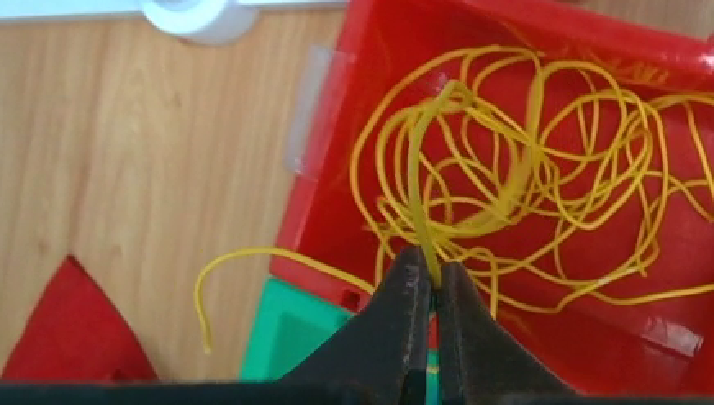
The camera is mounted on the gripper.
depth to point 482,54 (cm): 28
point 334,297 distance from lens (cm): 25
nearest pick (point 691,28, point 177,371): point 691,28
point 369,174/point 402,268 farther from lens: point 369,174
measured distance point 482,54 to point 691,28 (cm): 8
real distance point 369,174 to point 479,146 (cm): 5
